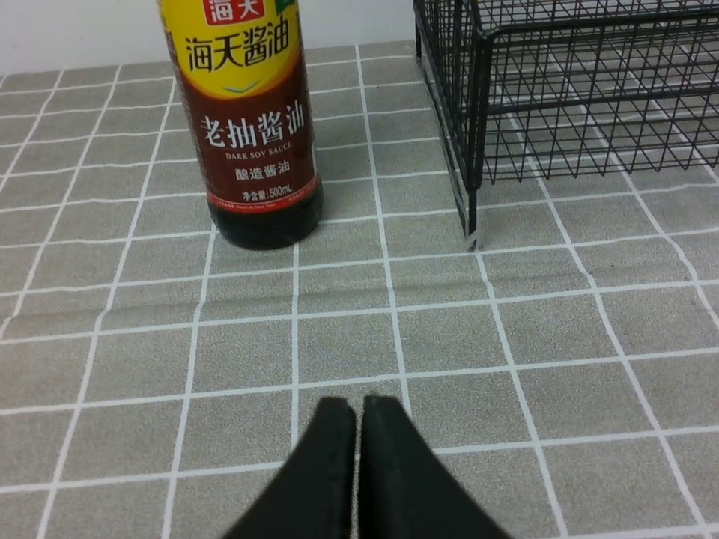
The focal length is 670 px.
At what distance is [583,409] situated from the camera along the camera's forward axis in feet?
0.906

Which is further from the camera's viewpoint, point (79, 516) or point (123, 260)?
point (123, 260)

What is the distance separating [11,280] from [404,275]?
21.4cm

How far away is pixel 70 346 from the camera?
322 millimetres

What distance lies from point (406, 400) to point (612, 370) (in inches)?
3.49

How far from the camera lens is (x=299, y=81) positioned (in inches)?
12.67

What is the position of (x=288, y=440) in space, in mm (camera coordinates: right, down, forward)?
(-29, 70, 274)

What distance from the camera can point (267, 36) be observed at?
0.291 m

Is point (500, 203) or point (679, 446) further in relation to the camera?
point (500, 203)

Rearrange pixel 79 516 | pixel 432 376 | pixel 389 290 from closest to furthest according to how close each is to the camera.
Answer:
1. pixel 79 516
2. pixel 432 376
3. pixel 389 290

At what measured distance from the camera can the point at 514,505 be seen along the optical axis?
0.246m

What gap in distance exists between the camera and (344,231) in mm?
377

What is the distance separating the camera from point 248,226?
1.161 ft

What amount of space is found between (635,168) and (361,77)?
8.54 inches

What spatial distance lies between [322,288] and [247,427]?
87 millimetres

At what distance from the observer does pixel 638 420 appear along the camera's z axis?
27.1 centimetres

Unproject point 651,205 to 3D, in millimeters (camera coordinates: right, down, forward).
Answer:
(159, -35, 374)

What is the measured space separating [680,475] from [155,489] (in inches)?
7.79

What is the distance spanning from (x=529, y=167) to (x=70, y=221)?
10.92 inches

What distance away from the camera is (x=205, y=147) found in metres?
0.328

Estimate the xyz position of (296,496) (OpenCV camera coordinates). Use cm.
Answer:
(-0.8, 2.8, 8.2)

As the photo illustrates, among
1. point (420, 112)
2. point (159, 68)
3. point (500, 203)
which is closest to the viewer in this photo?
point (500, 203)

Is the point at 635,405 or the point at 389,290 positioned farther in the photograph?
the point at 389,290
